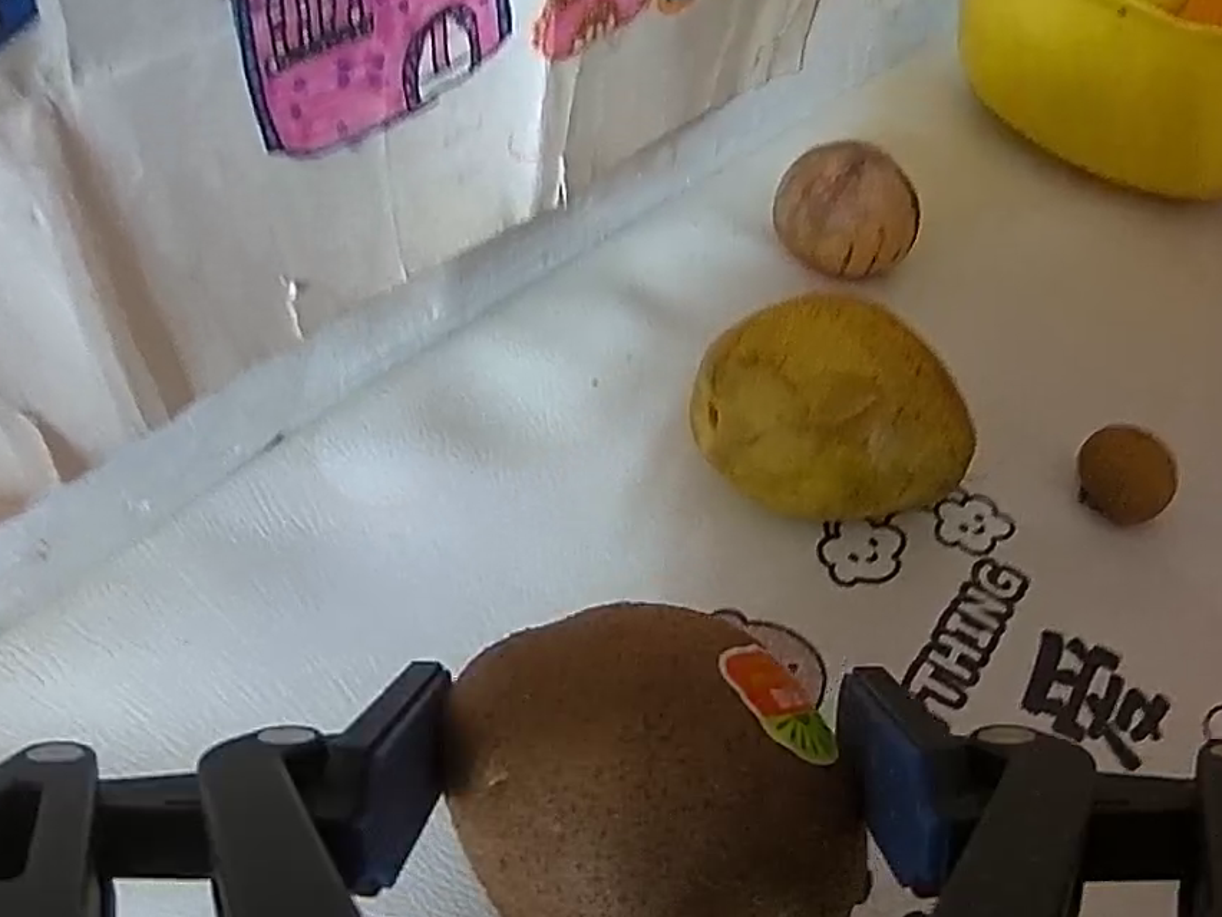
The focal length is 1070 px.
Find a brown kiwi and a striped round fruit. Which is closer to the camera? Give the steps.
Brown kiwi: pixel (659, 801), depth ≈ 11.8 cm
Striped round fruit: pixel (845, 213), depth ≈ 33.4 cm
Compare the depths: 11.8 < 33.4
Answer: brown kiwi
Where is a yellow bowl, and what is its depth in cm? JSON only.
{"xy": [1139, 91], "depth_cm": 37.7}
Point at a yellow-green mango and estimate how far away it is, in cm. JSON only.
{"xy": [831, 409], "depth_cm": 23.3}
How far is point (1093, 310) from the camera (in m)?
0.36
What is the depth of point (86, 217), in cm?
17.7
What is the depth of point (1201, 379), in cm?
33.5
